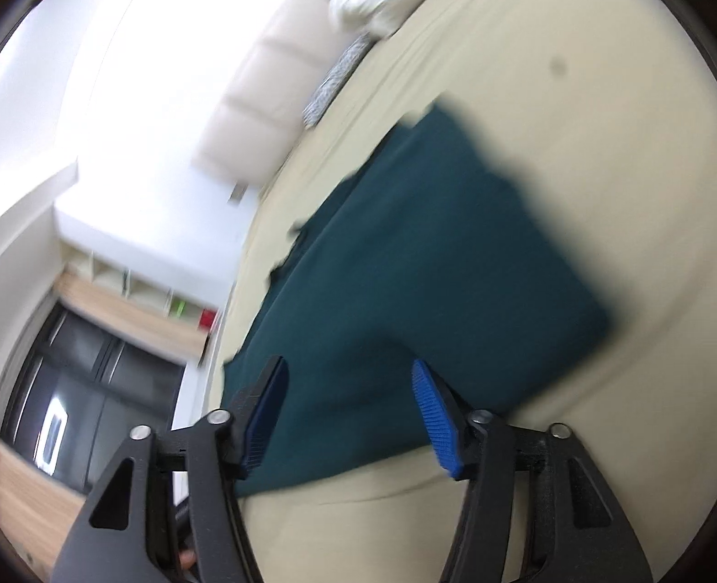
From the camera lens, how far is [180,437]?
0.06 metres

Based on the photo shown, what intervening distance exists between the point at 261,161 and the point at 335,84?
2.520 feet

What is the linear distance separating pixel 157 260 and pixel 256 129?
147.0 cm

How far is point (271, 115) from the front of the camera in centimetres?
134.0

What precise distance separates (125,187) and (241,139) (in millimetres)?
1319

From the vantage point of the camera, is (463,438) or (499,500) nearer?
(499,500)

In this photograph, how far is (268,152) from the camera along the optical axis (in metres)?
1.52

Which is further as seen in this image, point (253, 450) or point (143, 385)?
point (143, 385)

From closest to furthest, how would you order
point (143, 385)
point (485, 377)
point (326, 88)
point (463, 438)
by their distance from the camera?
1. point (463, 438)
2. point (485, 377)
3. point (326, 88)
4. point (143, 385)

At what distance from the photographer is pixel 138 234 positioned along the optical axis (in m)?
1.90

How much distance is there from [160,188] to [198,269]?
0.78m

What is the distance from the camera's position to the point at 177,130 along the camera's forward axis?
1533 mm

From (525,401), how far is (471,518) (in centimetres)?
5.7

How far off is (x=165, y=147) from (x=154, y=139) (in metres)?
0.13

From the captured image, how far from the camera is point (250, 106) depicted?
1295 millimetres

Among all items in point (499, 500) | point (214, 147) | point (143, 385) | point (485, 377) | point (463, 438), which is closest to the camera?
point (499, 500)

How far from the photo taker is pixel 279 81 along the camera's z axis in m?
1.20

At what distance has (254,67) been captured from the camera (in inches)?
44.45

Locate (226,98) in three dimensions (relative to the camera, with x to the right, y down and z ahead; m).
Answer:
(-0.781, -1.147, 1.257)

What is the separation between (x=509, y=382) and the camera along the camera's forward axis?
0.283 feet

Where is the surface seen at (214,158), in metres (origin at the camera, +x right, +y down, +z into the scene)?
(-0.968, -0.896, 1.573)

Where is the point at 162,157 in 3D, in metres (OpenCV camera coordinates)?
(-1.530, -1.053, 1.638)

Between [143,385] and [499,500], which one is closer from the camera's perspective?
[499,500]
